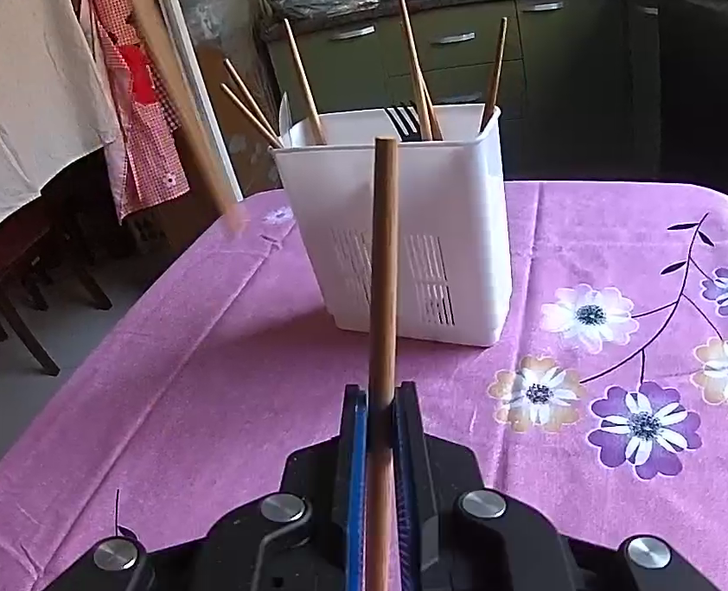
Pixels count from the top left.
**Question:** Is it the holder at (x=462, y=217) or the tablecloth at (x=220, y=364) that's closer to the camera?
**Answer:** The holder

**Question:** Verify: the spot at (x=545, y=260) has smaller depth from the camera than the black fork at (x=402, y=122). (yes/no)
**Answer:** No

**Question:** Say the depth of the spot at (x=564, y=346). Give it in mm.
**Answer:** 353 mm

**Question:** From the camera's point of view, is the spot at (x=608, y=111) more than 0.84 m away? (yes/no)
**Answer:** Yes

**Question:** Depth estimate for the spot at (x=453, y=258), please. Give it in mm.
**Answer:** 330 mm

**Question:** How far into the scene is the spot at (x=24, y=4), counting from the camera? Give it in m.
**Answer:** 0.980 m

